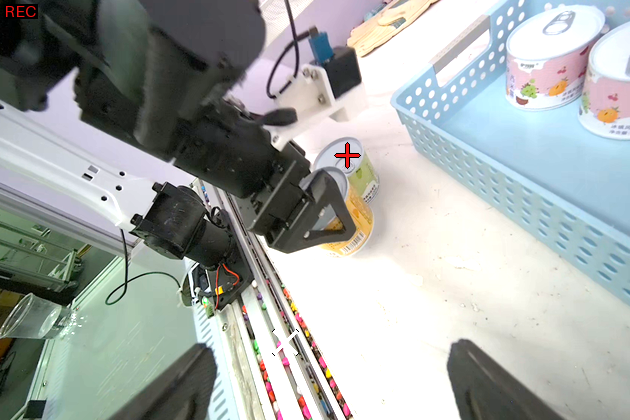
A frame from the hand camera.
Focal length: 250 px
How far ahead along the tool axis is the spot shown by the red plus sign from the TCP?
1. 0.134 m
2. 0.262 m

2. 0.262 m

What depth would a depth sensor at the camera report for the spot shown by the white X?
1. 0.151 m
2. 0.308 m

2. 0.308 m

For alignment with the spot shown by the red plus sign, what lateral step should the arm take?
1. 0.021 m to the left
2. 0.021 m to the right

2. 0.021 m to the right

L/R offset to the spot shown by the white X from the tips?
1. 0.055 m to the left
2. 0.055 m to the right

1. 0.055 m to the left

